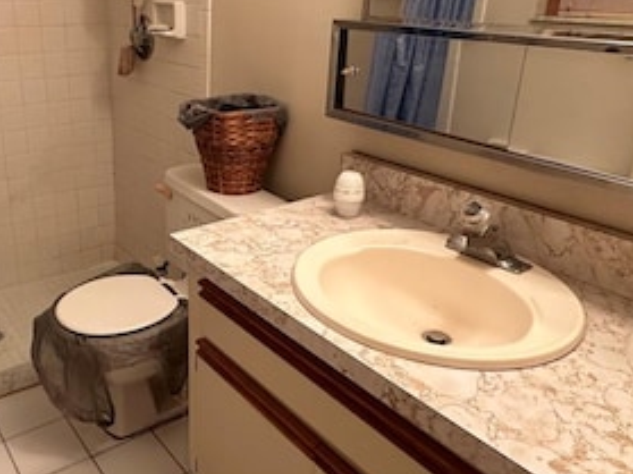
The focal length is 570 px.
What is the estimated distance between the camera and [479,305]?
1.13m

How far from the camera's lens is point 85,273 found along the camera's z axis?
250cm

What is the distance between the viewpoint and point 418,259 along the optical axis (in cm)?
119

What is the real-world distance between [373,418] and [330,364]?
0.09 m

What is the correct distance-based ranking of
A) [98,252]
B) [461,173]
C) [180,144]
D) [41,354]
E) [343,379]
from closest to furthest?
1. [343,379]
2. [461,173]
3. [41,354]
4. [180,144]
5. [98,252]

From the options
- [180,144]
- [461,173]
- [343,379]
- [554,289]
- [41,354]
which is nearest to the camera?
[343,379]

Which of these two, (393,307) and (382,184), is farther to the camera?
(382,184)

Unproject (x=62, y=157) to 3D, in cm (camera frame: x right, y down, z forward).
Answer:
(-112, -35, 227)

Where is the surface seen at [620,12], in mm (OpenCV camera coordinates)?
(438, -349, 1004)

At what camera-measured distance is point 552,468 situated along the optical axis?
27.9 inches

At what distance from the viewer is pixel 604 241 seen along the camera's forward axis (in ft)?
3.59

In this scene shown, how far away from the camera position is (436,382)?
2.68 ft

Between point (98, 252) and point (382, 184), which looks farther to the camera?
point (98, 252)

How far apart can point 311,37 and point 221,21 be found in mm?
381

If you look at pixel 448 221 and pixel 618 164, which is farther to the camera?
pixel 448 221

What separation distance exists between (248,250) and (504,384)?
0.49 metres

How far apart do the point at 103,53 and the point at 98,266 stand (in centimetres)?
100

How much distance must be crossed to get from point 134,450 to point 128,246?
3.61 feet

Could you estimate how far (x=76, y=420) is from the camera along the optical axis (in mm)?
1677

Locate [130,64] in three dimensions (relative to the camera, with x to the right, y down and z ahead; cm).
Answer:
(-75, -69, 210)

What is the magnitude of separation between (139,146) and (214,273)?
136cm

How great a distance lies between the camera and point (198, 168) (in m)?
1.74

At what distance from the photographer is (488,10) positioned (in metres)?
1.15
